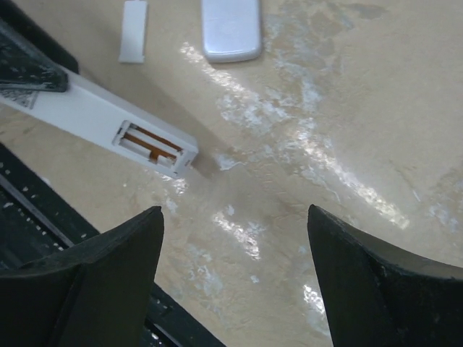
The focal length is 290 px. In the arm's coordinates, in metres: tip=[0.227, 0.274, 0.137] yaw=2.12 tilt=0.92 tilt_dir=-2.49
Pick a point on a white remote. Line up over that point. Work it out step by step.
White remote: pixel (232, 36)
Where the gripper would land: (254, 201)
Offset right in the image ≈ -0.017 m
Offset up in the image ≈ 0.149 m
Image right, in the arm's axes = (cos(yaw), sin(yaw)) = (cos(2.12), sin(2.12)) = (-0.522, 0.853)
Image up, in the arm's axes = (-sin(yaw), cos(yaw)) = (-0.853, -0.522)
Move = offset right * image right + offset up * image up = -0.017 * (-0.522, 0.853) + 0.149 * (-0.853, -0.522) = (-0.118, -0.092) m
Goal = tip + move = (0.227, 0.274) + (-0.118, -0.092) = (0.109, 0.182) m
Length of the move = sqrt((-0.118)^2 + (-0.092)^2) = 0.150 m
Already lined up (within 0.02 m)? 0.150 >= 0.02, so no
